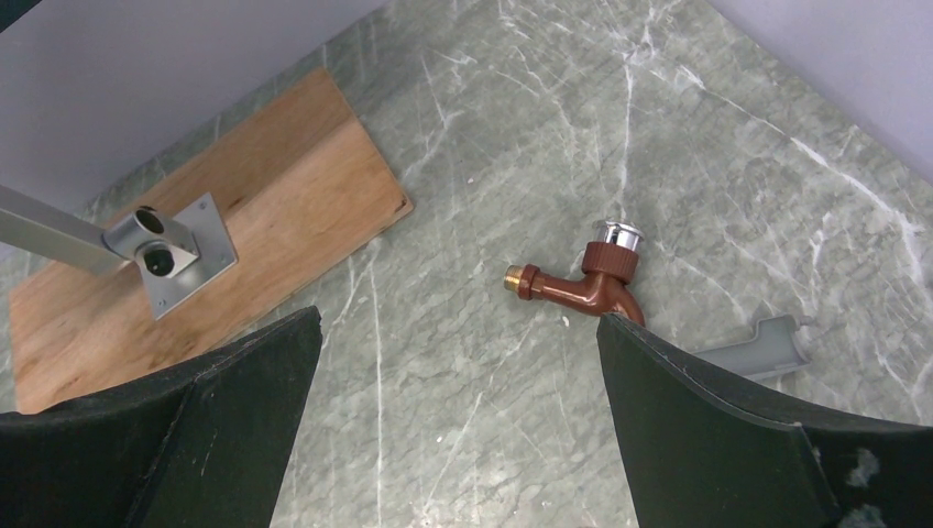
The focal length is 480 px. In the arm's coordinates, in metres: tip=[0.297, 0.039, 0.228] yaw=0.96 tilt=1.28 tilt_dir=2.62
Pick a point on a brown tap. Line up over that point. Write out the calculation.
Brown tap: at (583, 281)
Going straight down, the gripper lands at: (563, 399)
Offset right in the image ≈ 0.023 m
Offset up in the image ≈ 0.080 m
Image right, in the arm's axes = (cos(yaw), sin(yaw)) = (cos(0.96), sin(0.96)) = (0.574, 0.819)
Image up, in the arm's axes = (-sin(yaw), cos(yaw)) = (-0.819, 0.574)
Move = offset right × image right + offset up × image up = 0.023 × (0.574, 0.819) + 0.080 × (-0.819, 0.574) = (-0.052, 0.065) m
Goal = tip + move = (0.297, 0.039) + (-0.052, 0.065) = (0.245, 0.104) m
Length of the move = √((-0.052)² + 0.065²) = 0.083 m
Lined up before moving (within 0.02 m)? 0.083 ≥ 0.02, so no
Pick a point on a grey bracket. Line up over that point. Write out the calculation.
Grey bracket: at (760, 350)
Going straight down, the gripper lands at: (563, 399)
Offset right in the image ≈ 0.132 m
Offset up in the image ≈ 0.026 m
Image right, in the arm's axes = (cos(yaw), sin(yaw)) = (cos(0.96), sin(0.96)) = (0.574, 0.819)
Image up, in the arm's axes = (-sin(yaw), cos(yaw)) = (-0.819, 0.574)
Move = offset right × image right + offset up × image up = 0.132 × (0.574, 0.819) + 0.026 × (-0.819, 0.574) = (0.054, 0.123) m
Goal = tip + move = (0.297, 0.039) + (0.054, 0.123) = (0.351, 0.162) m
Length of the move = √(0.054² + 0.123²) = 0.134 m
Lined up before moving (within 0.02 m)? 0.134 ≥ 0.02, so no
